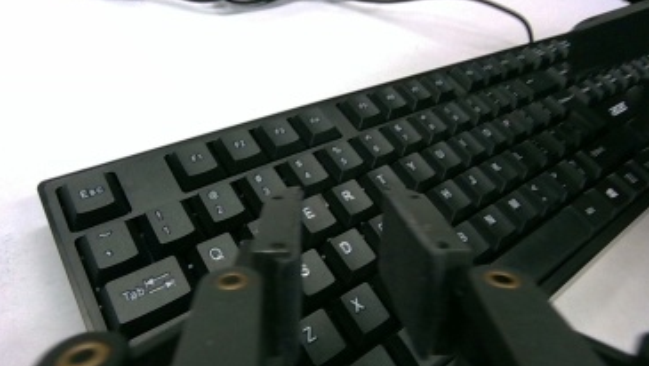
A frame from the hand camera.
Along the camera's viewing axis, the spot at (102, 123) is 17 cm out.
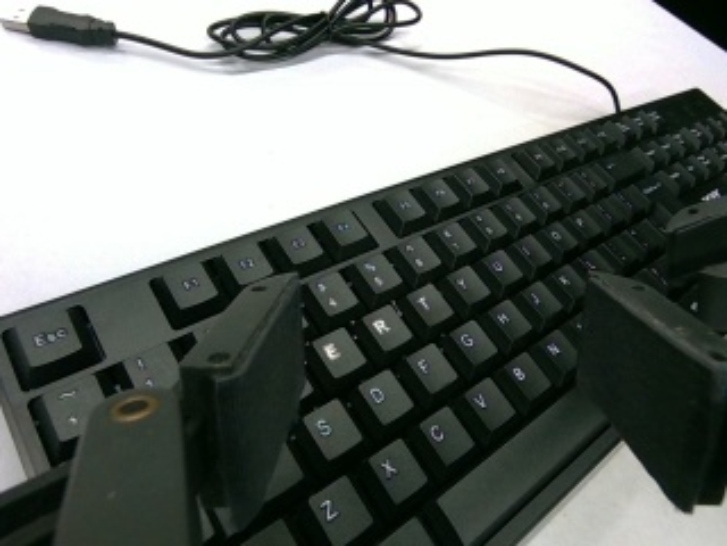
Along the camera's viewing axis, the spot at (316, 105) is 26 cm out.
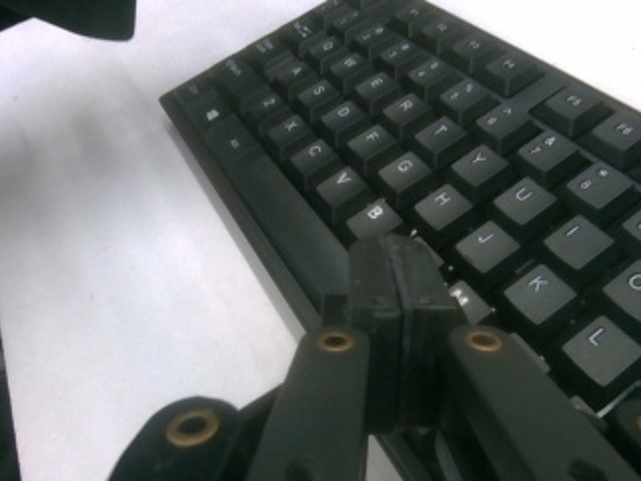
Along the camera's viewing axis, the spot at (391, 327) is 7 cm out.
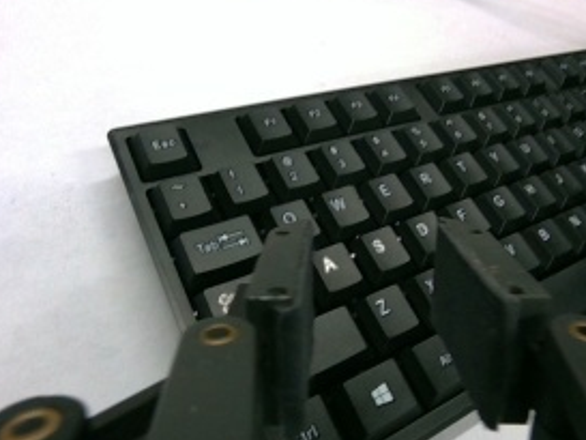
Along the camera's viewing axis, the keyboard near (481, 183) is 18 cm out.
